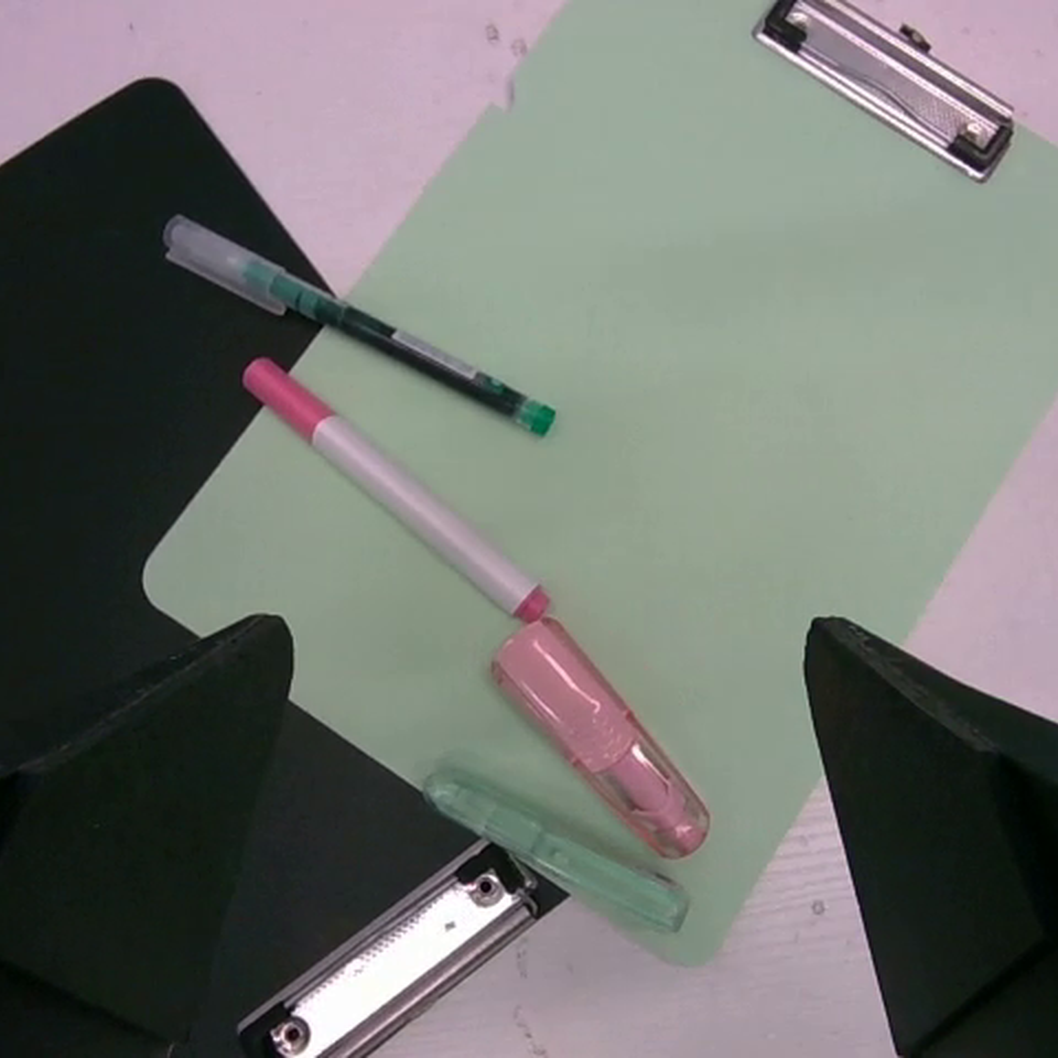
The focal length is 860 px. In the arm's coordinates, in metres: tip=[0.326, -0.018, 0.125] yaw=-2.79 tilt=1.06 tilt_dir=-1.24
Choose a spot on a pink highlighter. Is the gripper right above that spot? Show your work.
Pink highlighter: pixel (600, 739)
Spot straight below the gripper: (549, 658)
Offset right in the picture ~ 0.016 m
Offset up in the picture ~ -0.024 m
Picture right, in the arm's axes = (cos(yaw), sin(yaw)) = (cos(-2.79), sin(-2.79)) = (-0.939, -0.344)
Picture up, in the arm's axes = (-sin(yaw), cos(yaw)) = (0.344, -0.939)
Move = offset right * picture right + offset up * picture up = 0.016 * (-0.939, -0.344) + (-0.024) * (0.344, -0.939) = (-0.023, 0.017) m
Target = tip + move = (0.326, -0.018) + (-0.023, 0.017) = (0.303, -0.001) m
Length of the move = sqrt((-0.023)**2 + 0.017**2) = 0.029 m
Lined up (within 0.02 m)? 0.029 >= 0.02, so no
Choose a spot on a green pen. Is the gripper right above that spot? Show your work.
Green pen: pixel (364, 327)
Spot straight below the gripper: (549, 658)
Offset right in the picture ~ -0.060 m
Offset up in the picture ~ 0.107 m
Picture right, in the arm's axes = (cos(yaw), sin(yaw)) = (cos(-2.79), sin(-2.79)) = (-0.939, -0.344)
Picture up, in the arm's axes = (-sin(yaw), cos(yaw)) = (0.344, -0.939)
Move = offset right * picture right + offset up * picture up = -0.060 * (-0.939, -0.344) + 0.107 * (0.344, -0.939) = (0.093, -0.080) m
Target = tip + move = (0.326, -0.018) + (0.093, -0.080) = (0.419, -0.098) m
Length of the move = sqrt(0.093**2 + (-0.080)**2) = 0.123 m
Lined up (within 0.02 m)? 0.123 >= 0.02, so no
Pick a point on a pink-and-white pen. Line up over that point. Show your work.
Pink-and-white pen: pixel (393, 486)
Spot straight below the gripper: (549, 658)
Offset right in the picture ~ -0.050 m
Offset up in the picture ~ 0.056 m
Picture right, in the arm's axes = (cos(yaw), sin(yaw)) = (cos(-2.79), sin(-2.79)) = (-0.939, -0.344)
Picture up, in the arm's axes = (-sin(yaw), cos(yaw)) = (0.344, -0.939)
Move = offset right * picture right + offset up * picture up = -0.050 * (-0.939, -0.344) + 0.056 * (0.344, -0.939) = (0.066, -0.035) m
Target = tip + move = (0.326, -0.018) + (0.066, -0.035) = (0.392, -0.053) m
Length of the move = sqrt(0.066**2 + (-0.035)**2) = 0.075 m
Lined up before moving (within 0.02 m)? 0.075 >= 0.02, so no
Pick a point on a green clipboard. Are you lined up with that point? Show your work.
Green clipboard: pixel (752, 397)
Spot straight below the gripper: (549, 658)
Offset right in the picture ~ 0.068 m
Offset up in the picture ~ 0.087 m
Picture right, in the arm's axes = (cos(yaw), sin(yaw)) = (cos(-2.79), sin(-2.79)) = (-0.939, -0.344)
Picture up, in the arm's axes = (-sin(yaw), cos(yaw)) = (0.344, -0.939)
Move = offset right * picture right + offset up * picture up = 0.068 * (-0.939, -0.344) + 0.087 * (0.344, -0.939) = (-0.034, -0.105) m
Target = tip + move = (0.326, -0.018) + (-0.034, -0.105) = (0.292, -0.123) m
Length of the move = sqrt((-0.034)**2 + (-0.105)**2) = 0.110 m
Lined up (within 0.02 m)? 0.110 >= 0.02, so no
